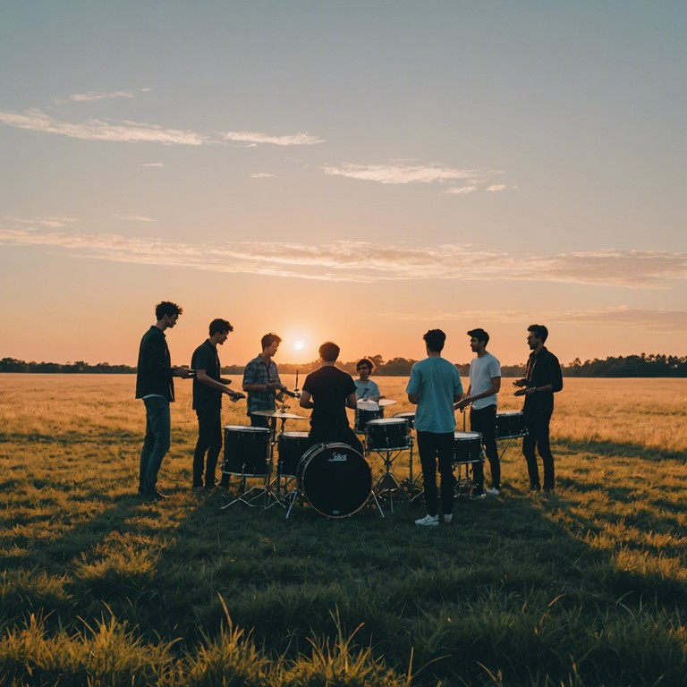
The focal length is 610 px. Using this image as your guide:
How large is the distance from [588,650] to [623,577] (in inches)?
63.1

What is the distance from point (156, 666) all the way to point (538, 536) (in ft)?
15.7

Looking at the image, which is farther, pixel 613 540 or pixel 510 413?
pixel 510 413

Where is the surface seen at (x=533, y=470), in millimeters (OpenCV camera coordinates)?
(3103, 2066, 9945)

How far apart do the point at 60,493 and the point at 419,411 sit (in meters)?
5.78

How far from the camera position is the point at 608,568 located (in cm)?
538

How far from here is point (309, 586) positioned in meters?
4.98

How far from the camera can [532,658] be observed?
380 centimetres

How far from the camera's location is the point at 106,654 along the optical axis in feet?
11.6

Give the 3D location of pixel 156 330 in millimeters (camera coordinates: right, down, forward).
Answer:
(-2756, -191, 8961)

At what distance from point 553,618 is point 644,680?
2.67ft

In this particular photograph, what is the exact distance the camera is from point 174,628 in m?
4.27

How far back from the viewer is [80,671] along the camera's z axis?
3.42 meters

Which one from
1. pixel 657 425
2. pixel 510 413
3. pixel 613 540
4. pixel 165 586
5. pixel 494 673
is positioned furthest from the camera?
pixel 657 425

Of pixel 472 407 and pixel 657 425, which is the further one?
pixel 657 425

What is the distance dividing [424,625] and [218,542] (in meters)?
2.98

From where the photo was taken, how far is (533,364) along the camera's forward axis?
9.80 meters

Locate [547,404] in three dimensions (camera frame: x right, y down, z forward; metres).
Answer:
(3.22, 0.96, 9.59)

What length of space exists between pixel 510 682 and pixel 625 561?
247 cm

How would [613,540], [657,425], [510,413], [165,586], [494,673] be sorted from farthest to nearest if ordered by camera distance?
[657,425], [510,413], [613,540], [165,586], [494,673]

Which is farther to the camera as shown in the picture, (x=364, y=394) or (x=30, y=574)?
(x=364, y=394)

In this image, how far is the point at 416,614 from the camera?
15.1ft

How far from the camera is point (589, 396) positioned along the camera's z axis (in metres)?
37.5
